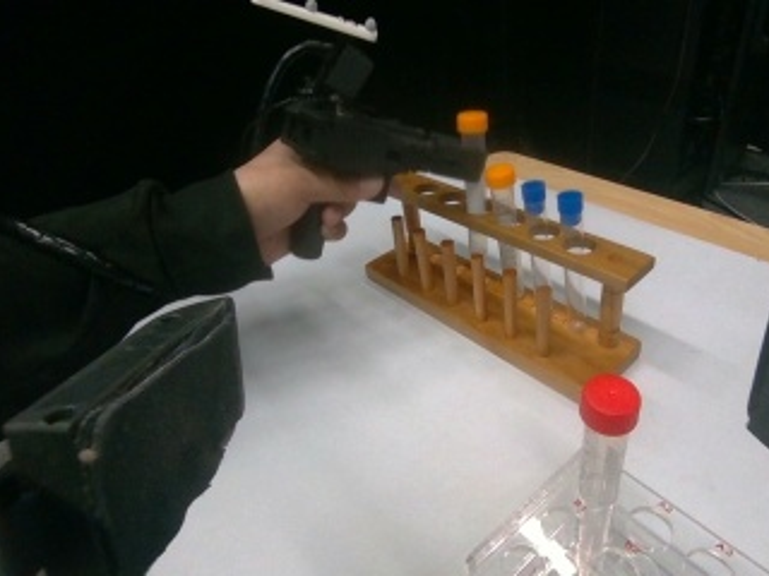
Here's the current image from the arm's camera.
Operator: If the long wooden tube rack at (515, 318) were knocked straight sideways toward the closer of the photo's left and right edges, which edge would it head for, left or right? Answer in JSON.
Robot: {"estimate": "right"}
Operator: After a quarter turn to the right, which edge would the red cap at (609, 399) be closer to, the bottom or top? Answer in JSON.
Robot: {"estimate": "bottom"}
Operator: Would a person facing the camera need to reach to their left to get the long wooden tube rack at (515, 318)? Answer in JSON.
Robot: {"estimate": "yes"}
